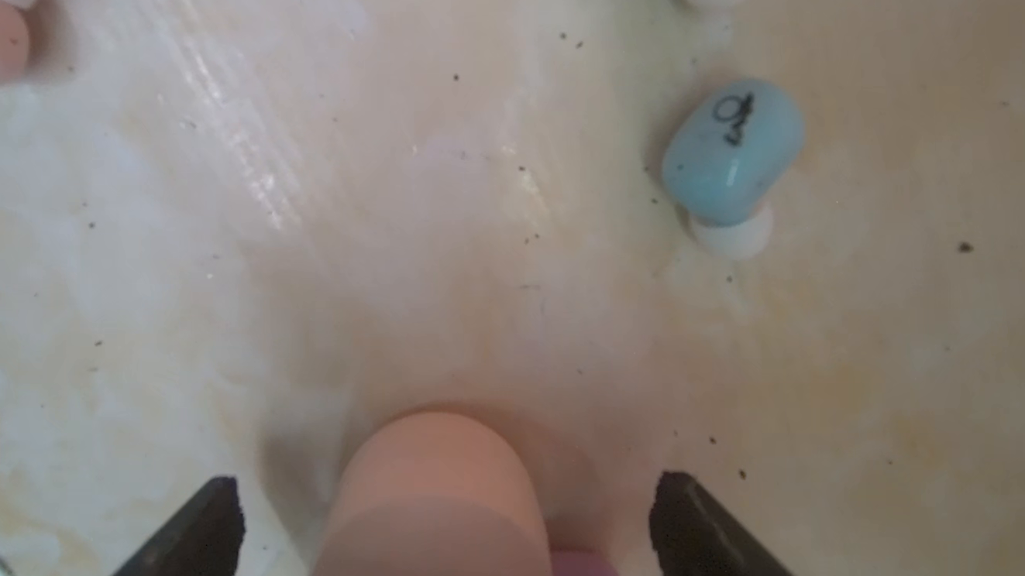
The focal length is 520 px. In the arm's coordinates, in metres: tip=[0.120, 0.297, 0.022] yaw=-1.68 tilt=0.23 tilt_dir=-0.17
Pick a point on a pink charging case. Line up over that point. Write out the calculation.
Pink charging case: pixel (427, 552)
Where the gripper would land: (446, 508)
Error right in the picture ~ -0.003 m
Error up in the picture ~ 0.004 m
Picture right, in the arm's axes = (cos(yaw), sin(yaw)) = (cos(-1.68), sin(-1.68)) = (-0.109, -0.994)
Picture up, in the arm's axes = (-sin(yaw), cos(yaw)) = (0.994, -0.109)
Move = error right * picture right + error up * picture up = -0.003 * (-0.109, -0.994) + 0.004 * (0.994, -0.109) = (0.004, 0.003) m
Target = tip + move = (0.120, 0.297) + (0.004, 0.003) = (0.124, 0.300) m
Distance to move = sqrt(0.004**2 + 0.003**2) = 0.005 m
Lined up to begin with (within 0.02 m)? 0.005 < 0.02, so yes
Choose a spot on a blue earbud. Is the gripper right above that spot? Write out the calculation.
Blue earbud: pixel (734, 158)
Where the gripper would land: (446, 508)
Error right in the picture ~ 0.042 m
Error up in the picture ~ 0.061 m
Picture right, in the arm's axes = (cos(yaw), sin(yaw)) = (cos(-1.68), sin(-1.68)) = (-0.109, -0.994)
Picture up, in the arm's axes = (-sin(yaw), cos(yaw)) = (0.994, -0.109)
Move = error right * picture right + error up * picture up = 0.042 * (-0.109, -0.994) + 0.061 * (0.994, -0.109) = (0.056, -0.048) m
Target = tip + move = (0.120, 0.297) + (0.056, -0.048) = (0.176, 0.249) m
Distance to move = sqrt(0.056**2 + (-0.048)**2) = 0.074 m
Lined up (within 0.02 m)? 0.074 >= 0.02, so no
